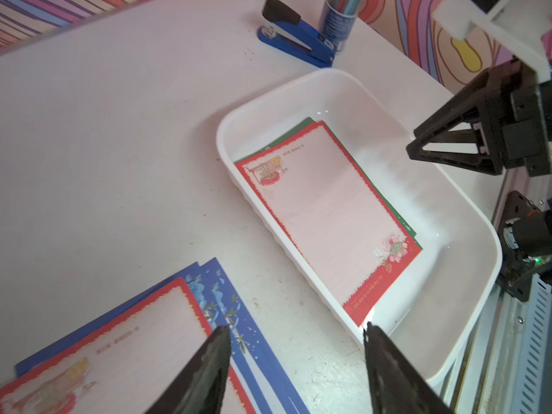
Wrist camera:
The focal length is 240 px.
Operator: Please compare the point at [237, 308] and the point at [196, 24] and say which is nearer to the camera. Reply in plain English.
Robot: Should be the point at [237, 308].
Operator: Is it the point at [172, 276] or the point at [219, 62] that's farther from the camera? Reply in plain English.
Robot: The point at [219, 62] is further.
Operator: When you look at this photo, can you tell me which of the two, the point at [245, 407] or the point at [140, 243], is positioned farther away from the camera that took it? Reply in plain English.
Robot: Farther: the point at [140, 243]
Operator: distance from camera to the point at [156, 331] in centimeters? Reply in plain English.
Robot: I'd estimate 25.9cm.
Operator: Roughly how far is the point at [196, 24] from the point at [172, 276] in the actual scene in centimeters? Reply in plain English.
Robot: approx 42.0cm
